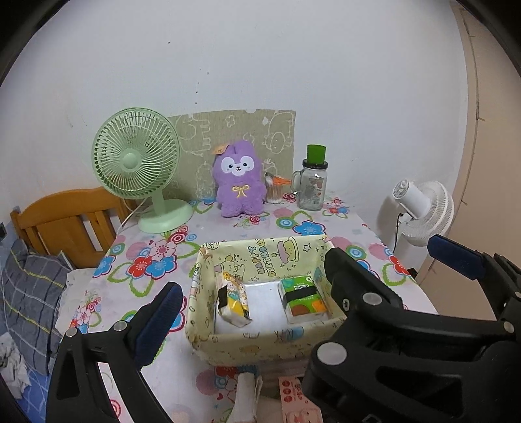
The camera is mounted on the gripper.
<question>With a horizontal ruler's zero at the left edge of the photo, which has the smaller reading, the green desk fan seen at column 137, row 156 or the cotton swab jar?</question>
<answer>the green desk fan</answer>
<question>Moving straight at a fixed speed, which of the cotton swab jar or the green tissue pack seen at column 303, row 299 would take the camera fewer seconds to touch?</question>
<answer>the green tissue pack</answer>
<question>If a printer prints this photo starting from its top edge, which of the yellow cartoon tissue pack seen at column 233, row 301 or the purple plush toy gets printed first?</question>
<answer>the purple plush toy</answer>
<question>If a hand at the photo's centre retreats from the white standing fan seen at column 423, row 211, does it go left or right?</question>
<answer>left</answer>
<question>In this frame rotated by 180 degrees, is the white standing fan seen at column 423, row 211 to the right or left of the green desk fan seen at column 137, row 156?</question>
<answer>left</answer>
